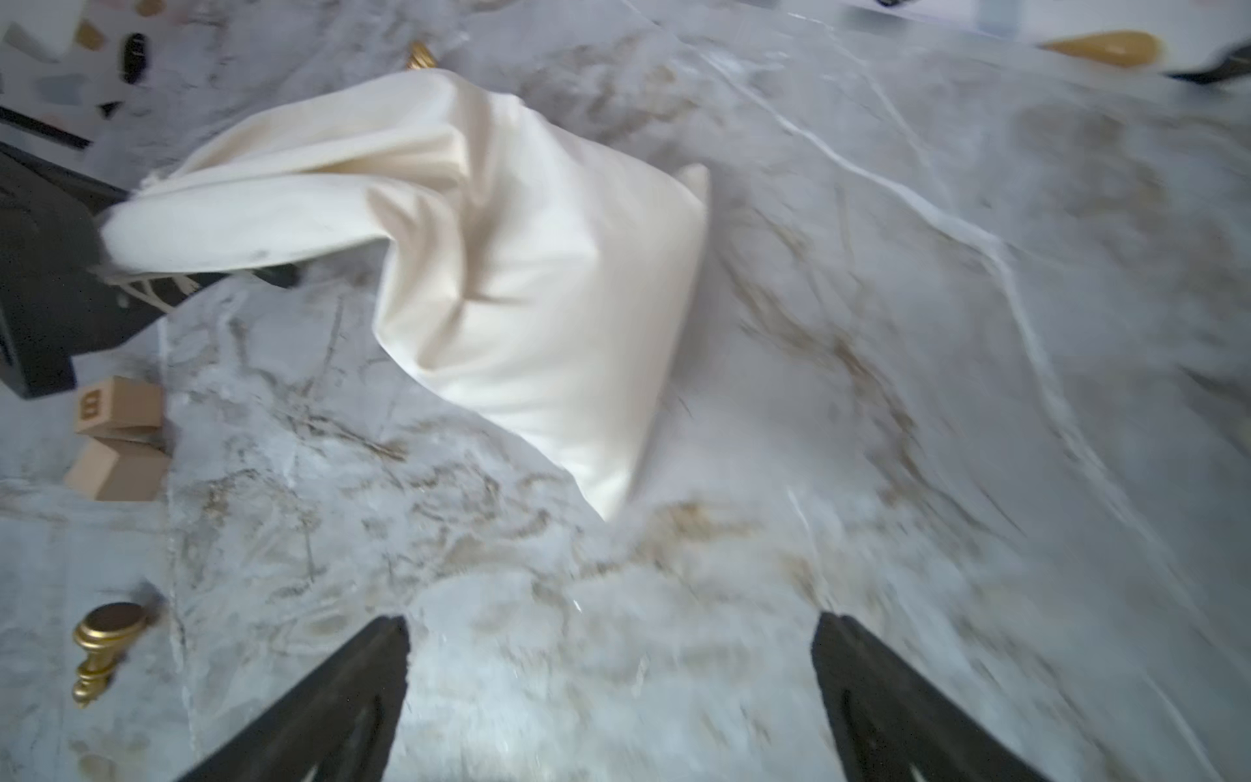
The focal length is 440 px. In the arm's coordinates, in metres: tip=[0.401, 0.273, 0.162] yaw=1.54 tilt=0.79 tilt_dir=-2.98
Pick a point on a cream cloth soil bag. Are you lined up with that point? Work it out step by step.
Cream cloth soil bag: pixel (545, 237)
Where the gripper would land if lowered straight down: (669, 581)
Offset right in the picture ≈ -0.041 m
Offset up in the picture ≈ 0.132 m
Picture right, in the arm's axes = (cos(yaw), sin(yaw)) = (cos(1.54), sin(1.54)) = (0.031, 1.000)
Picture up, in the arm's axes = (-sin(yaw), cos(yaw)) = (-1.000, 0.031)
Move = offset right · picture right + offset up · picture up = -0.041 · (0.031, 1.000) + 0.132 · (-1.000, 0.031) = (-0.133, -0.037) m
Target = tip + move = (0.401, 0.273) + (-0.133, -0.037) = (0.268, 0.236) m
Distance to move = √((-0.133)² + (-0.037)²) = 0.138 m
Lined up (within 0.02 m)? 0.138 ≥ 0.02, so no
